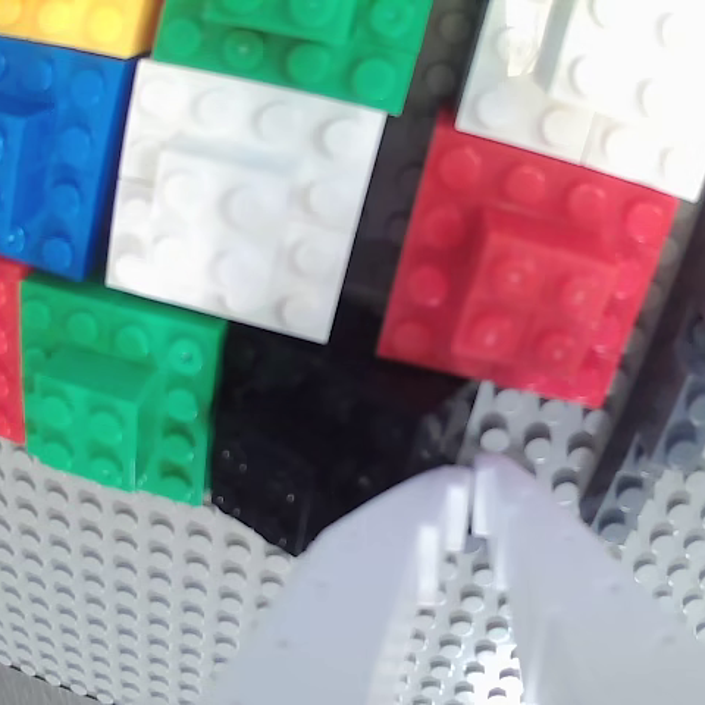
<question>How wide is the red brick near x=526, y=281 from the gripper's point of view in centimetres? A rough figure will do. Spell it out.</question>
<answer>Three centimetres.</answer>
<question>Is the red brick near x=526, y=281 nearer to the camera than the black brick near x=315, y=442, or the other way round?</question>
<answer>The red brick.</answer>
